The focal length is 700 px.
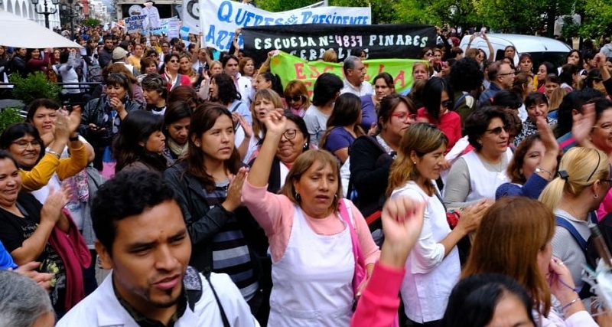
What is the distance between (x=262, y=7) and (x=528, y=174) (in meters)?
37.5

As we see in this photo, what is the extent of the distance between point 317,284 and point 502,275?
1.19 meters

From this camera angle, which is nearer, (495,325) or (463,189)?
(495,325)

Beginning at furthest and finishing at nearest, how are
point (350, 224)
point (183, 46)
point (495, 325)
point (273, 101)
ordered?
point (183, 46) → point (273, 101) → point (350, 224) → point (495, 325)

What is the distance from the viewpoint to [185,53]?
11.3m

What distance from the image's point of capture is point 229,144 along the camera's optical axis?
394cm

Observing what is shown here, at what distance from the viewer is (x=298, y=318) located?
3475mm

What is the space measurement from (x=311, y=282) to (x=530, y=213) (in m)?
1.13

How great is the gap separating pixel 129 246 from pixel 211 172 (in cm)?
187

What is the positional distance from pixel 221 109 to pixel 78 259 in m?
1.31

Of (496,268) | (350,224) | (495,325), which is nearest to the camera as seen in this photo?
(495,325)

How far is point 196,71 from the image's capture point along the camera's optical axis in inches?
495

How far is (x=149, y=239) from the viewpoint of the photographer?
208 centimetres

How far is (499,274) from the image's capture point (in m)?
2.48

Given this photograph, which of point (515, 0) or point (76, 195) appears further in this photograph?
point (515, 0)

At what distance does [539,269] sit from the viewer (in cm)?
276

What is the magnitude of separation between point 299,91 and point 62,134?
141 inches

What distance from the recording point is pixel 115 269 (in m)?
2.13

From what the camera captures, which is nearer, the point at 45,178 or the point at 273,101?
the point at 45,178

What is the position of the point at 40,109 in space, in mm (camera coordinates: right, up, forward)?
(-2204, 445, 5816)

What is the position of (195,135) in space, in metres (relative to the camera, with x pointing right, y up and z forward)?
(-0.63, 0.16, 3.96)

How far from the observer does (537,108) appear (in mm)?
6664

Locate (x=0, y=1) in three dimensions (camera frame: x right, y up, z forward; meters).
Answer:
(-16.68, 8.85, 38.19)
